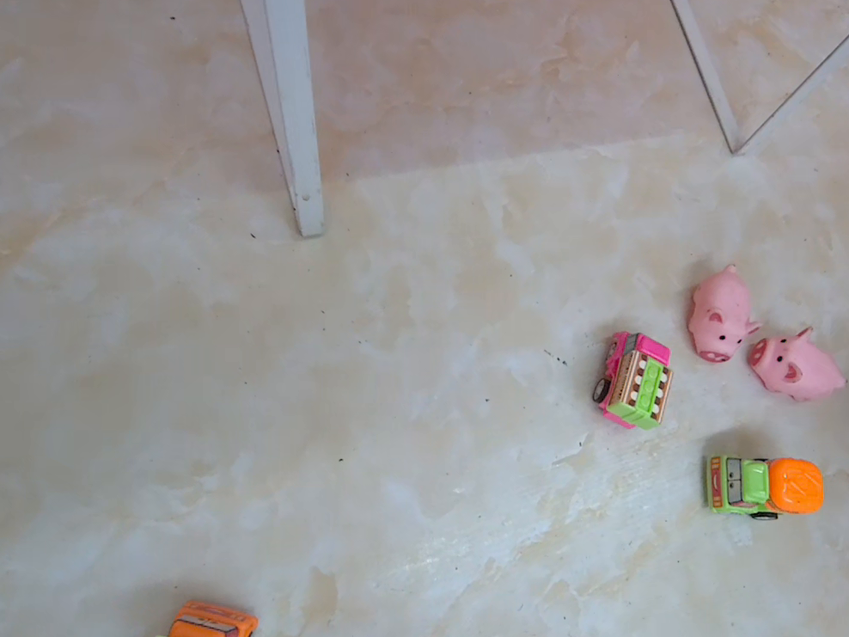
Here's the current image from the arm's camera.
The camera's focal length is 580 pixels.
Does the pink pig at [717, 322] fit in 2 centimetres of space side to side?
no

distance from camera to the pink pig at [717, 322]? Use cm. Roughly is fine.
32 centimetres

